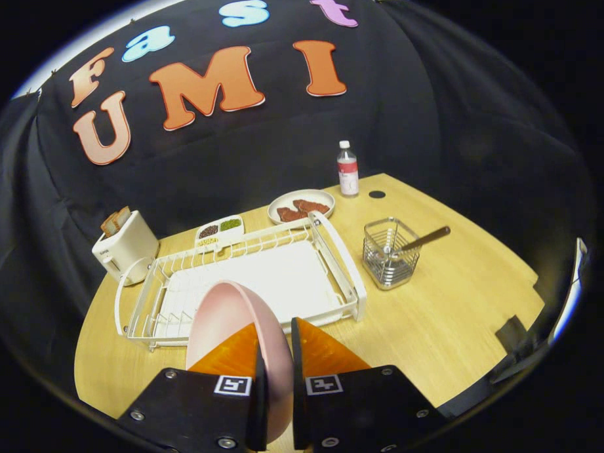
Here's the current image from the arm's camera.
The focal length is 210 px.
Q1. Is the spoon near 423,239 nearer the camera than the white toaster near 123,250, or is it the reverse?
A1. The spoon, I think.

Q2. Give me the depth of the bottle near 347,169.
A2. Around 0.571 m.

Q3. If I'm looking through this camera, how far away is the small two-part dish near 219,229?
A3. Roughly 0.596 m from the viewpoint.

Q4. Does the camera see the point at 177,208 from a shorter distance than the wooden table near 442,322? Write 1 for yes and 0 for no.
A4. 0

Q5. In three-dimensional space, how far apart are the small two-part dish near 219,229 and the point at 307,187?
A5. I'd say 0.356 m.

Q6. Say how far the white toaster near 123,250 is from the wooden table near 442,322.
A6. It comes to 0.661 m.

